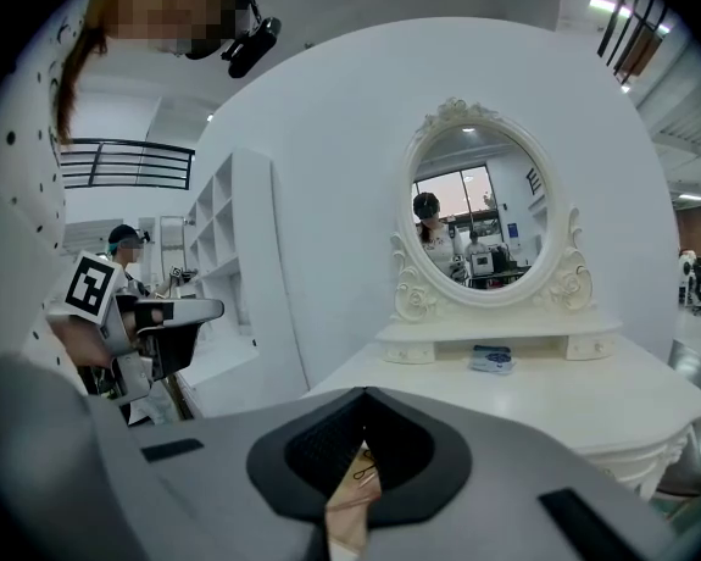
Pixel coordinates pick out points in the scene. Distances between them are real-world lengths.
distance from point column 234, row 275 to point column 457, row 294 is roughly 152.8 centimeters
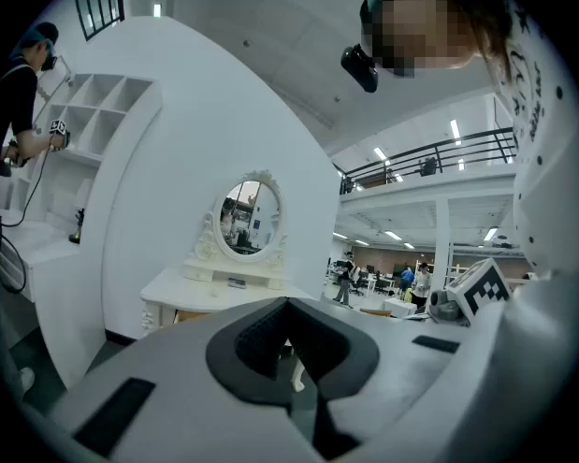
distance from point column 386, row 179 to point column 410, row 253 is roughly 493.9 centimeters
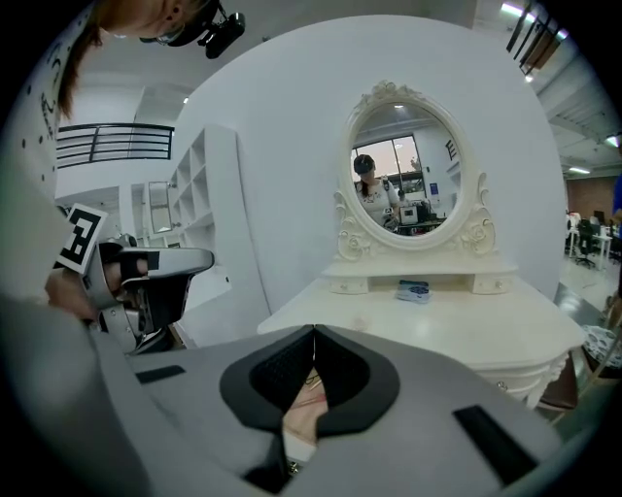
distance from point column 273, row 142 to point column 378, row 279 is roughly 92.2 centimeters
